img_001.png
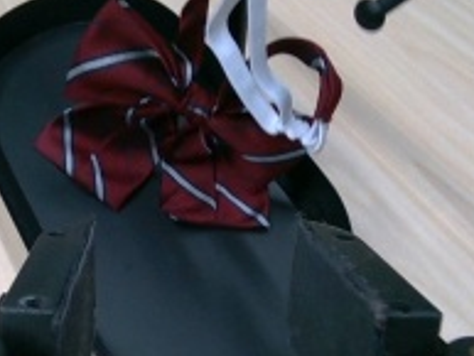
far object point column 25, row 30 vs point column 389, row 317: Point column 25, row 30
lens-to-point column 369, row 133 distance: 357 millimetres
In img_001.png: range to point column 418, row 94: 380 millimetres
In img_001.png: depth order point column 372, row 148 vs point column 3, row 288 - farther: Point column 372, row 148
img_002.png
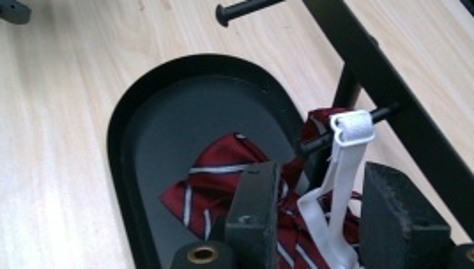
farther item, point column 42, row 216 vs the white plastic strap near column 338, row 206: Point column 42, row 216
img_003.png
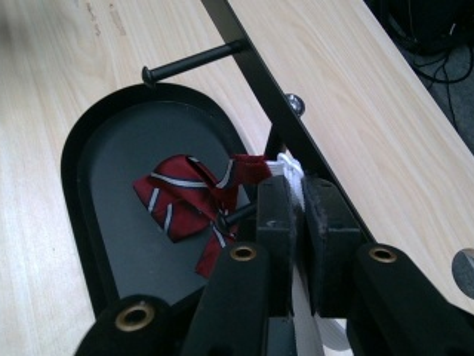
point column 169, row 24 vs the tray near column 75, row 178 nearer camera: The tray near column 75, row 178
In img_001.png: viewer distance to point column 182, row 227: 302 millimetres
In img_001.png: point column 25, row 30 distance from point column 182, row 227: 192 millimetres
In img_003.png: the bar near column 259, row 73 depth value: 128 millimetres
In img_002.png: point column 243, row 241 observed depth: 70 millimetres
